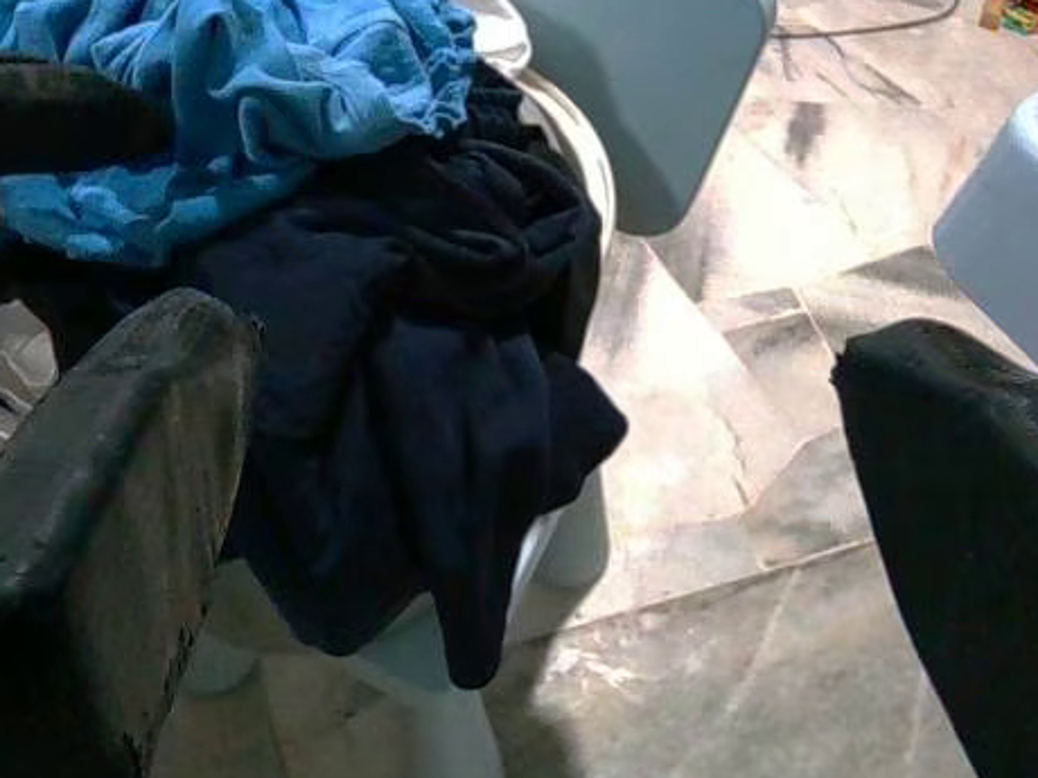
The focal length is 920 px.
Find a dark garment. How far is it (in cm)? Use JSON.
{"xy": [427, 411], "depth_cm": 30.5}
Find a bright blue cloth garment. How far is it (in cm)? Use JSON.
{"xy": [296, 52], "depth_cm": 31.6}
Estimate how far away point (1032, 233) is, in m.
0.209
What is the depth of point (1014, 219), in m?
0.213
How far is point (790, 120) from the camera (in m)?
1.457
